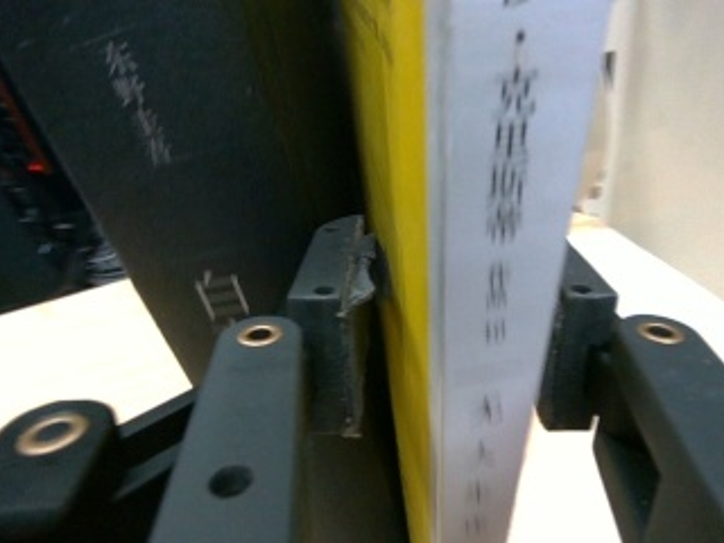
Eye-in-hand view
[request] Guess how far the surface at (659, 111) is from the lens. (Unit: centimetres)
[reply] 25.2 centimeters.
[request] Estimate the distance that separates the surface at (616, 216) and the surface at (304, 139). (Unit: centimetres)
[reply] 28.1 centimeters.
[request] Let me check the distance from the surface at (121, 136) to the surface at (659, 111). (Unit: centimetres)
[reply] 27.1 centimeters.
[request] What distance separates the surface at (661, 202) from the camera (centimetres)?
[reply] 26.8 centimeters.
